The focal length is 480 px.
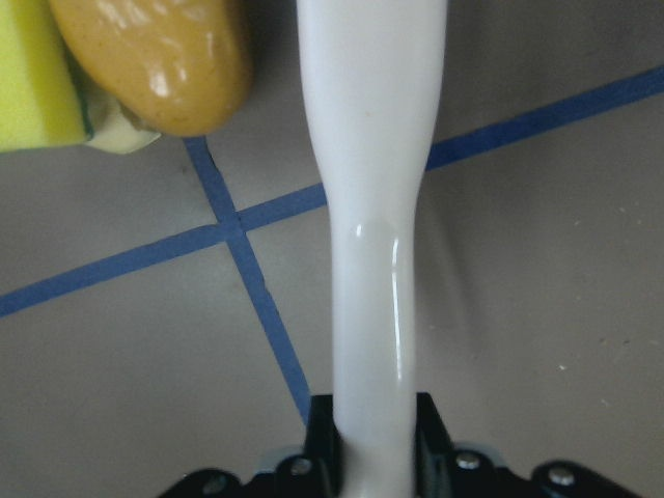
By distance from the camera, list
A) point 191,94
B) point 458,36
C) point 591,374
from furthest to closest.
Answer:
point 591,374, point 458,36, point 191,94

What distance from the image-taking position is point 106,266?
0.737 ft

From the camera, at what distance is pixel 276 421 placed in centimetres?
24.4

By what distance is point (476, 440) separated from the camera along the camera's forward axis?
240 mm

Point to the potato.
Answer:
(155, 63)

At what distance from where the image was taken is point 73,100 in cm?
15.6

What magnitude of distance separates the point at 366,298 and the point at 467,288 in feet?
0.316

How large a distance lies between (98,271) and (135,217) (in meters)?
0.034

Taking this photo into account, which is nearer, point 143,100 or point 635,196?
point 143,100

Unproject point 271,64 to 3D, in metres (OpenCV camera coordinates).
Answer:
(-0.025, -0.075, 0.193)

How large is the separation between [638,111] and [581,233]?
0.053 m

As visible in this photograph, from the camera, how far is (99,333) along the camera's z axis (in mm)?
236

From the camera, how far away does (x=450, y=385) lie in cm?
23.1

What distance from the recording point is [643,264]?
0.681 ft

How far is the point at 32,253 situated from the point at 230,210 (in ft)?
0.324

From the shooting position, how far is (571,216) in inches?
8.01

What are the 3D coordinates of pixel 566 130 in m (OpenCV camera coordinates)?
(0.094, -0.048, 0.193)

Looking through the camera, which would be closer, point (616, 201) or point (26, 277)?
point (616, 201)
